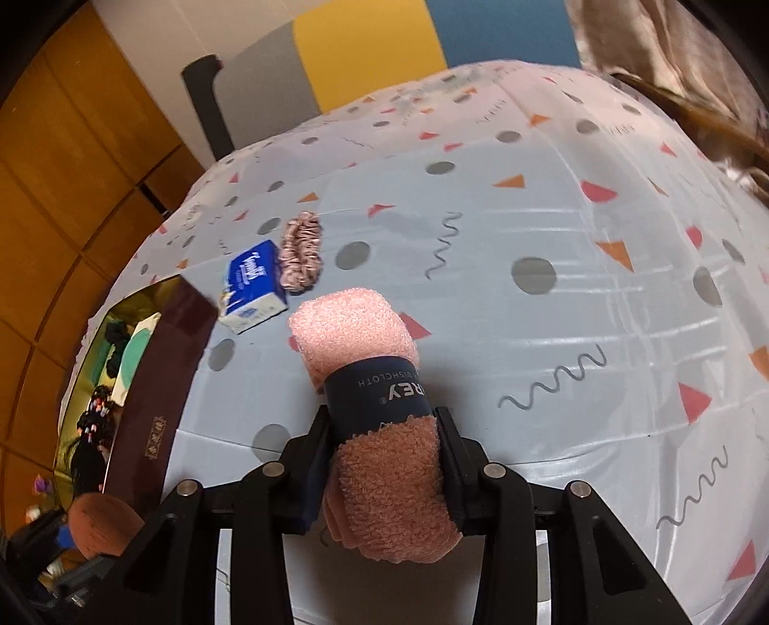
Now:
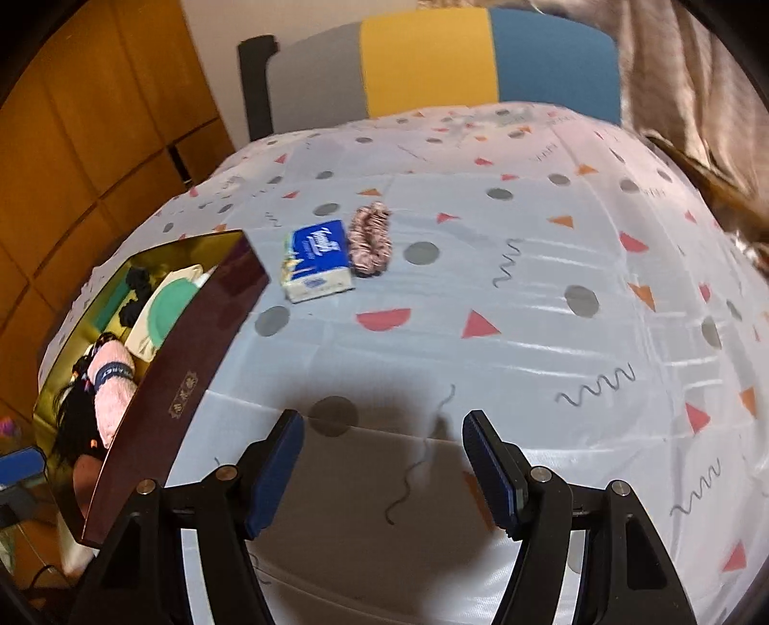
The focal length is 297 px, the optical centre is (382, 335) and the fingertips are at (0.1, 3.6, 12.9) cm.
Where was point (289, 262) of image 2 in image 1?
[224, 296]
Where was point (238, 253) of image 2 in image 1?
[187, 295]
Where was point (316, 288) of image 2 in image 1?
[250, 317]
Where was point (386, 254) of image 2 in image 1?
[310, 268]
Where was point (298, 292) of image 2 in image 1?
[236, 324]
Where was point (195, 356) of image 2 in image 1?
[159, 401]
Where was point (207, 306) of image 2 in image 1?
[164, 352]
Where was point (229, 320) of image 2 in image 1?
[189, 359]
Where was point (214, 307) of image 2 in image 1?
[173, 351]
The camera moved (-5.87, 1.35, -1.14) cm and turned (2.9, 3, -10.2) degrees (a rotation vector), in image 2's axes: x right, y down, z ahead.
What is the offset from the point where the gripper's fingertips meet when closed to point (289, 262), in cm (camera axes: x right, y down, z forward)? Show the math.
Match in image 1: (224, 296)
Lens distortion: too large to triangulate
Depth by eye ≈ 22.3 cm
Right of the camera ≈ -7.4 cm
Down from the camera ≈ -5.9 cm
From the fingertips = (right, down, depth) - fingertips = (-7.4, -5.9, 22.3) - (0.1, 3.6, 12.9) = (-7.5, -9.5, 9.4) cm
Between the fingers? no
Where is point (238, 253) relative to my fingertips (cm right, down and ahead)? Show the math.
Match in image 1: (187, 295)
Lens distortion: too large to triangulate
Depth by eye ≈ 20.7 cm
Right of the camera ≈ -11.3 cm
Down from the camera ≈ -6.5 cm
From the fingertips = (right, down, depth) - fingertips = (-11.3, -6.5, 20.7) - (0.1, 3.6, 12.9) = (-11.4, -10.1, 7.8) cm
Between the fingers? no
